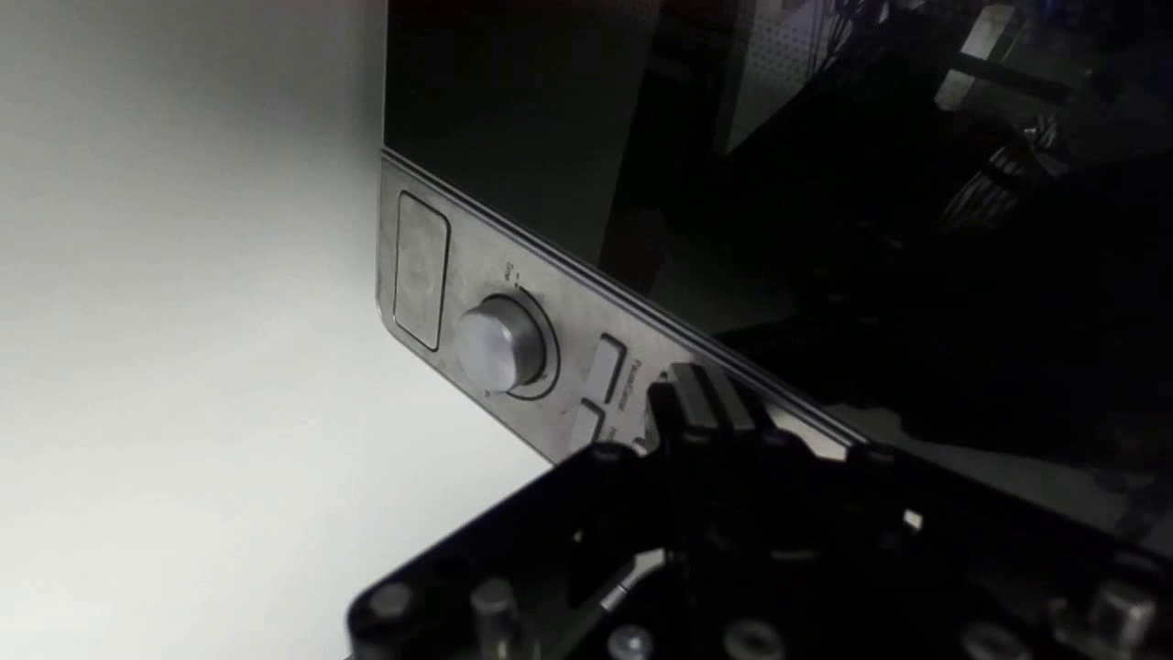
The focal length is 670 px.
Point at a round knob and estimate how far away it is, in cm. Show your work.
Pixel: (500, 345)
Edge pixels: (477, 305), (528, 384)
Apparent size = √((528 − 477)² + (384 − 305)²) = 94 px
Actual size ≈ 3.1 cm
Depth = focal length × actual size / apparent size = 670 × 3.1 / 94 = 22.1 cm
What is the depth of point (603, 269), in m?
0.19
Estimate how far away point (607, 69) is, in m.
0.17
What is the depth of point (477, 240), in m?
0.22
